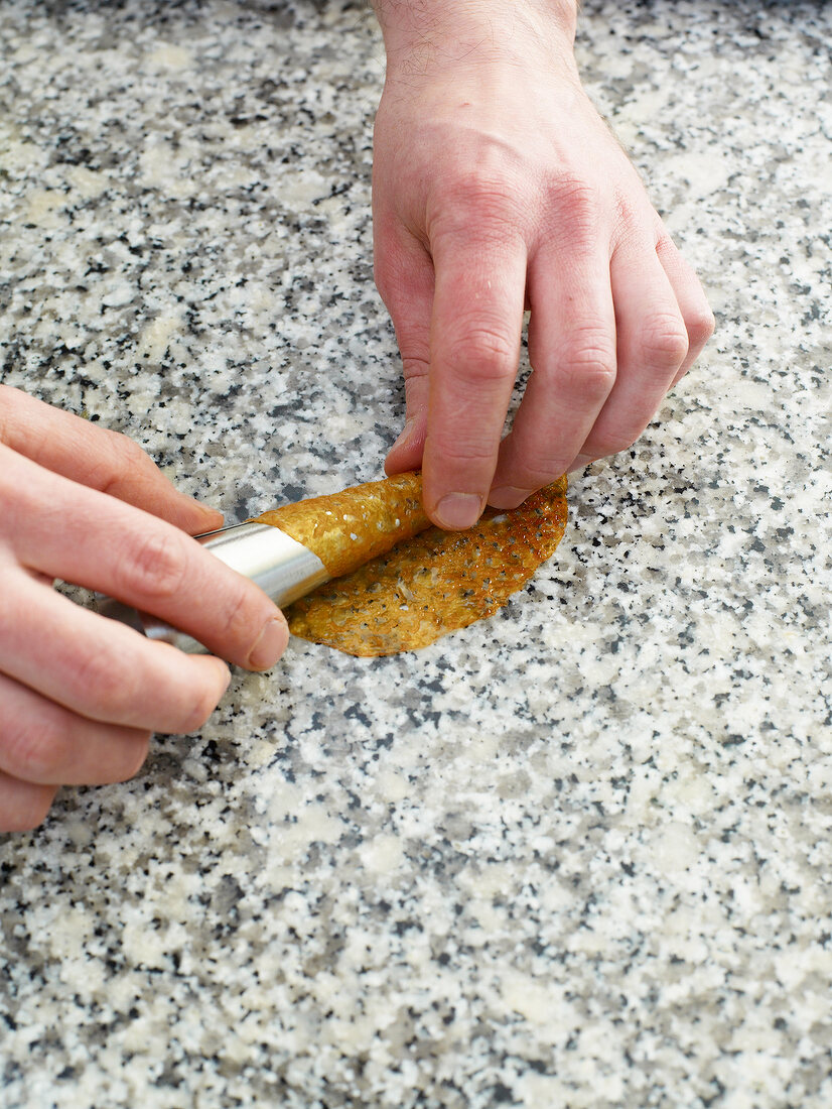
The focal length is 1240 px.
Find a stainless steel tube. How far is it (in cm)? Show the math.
Position in the image: (251, 562)
Edge pixels: (111, 619), (306, 547)
Apparent span = √((306 − 111)² + (619 − 547)²) = 208 px
Real span ≈ 5.7 cm
Depth = focal length × real span ÷ apparent span = 1240 × 5.7 ÷ 208 = 34.0 cm
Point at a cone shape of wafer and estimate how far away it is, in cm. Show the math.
Position in the image: (411, 565)
Edge pixels: (287, 609), (559, 540)
Apparent span = √((559 − 287)² + (609 − 540)²) = 281 px
Real span ≈ 8.3 cm
Depth = focal length × real span ÷ apparent span = 1240 × 8.3 ÷ 281 = 36.6 cm
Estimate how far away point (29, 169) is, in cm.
46.2
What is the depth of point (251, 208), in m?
0.449
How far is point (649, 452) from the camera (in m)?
0.395
